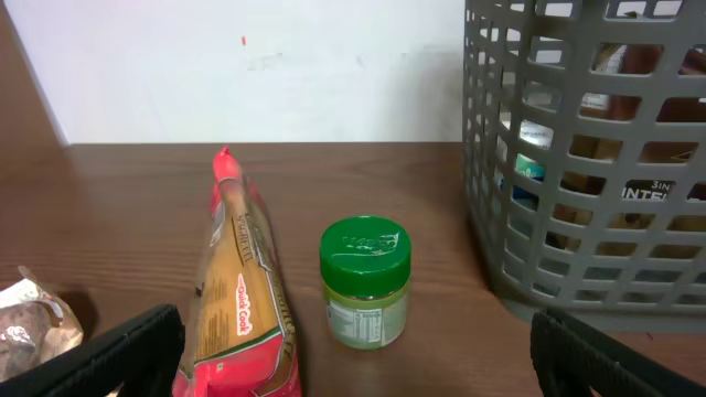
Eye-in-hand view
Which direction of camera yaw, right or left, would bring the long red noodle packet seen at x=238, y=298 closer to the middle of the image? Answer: left
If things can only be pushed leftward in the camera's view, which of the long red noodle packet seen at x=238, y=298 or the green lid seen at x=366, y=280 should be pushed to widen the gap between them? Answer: the long red noodle packet
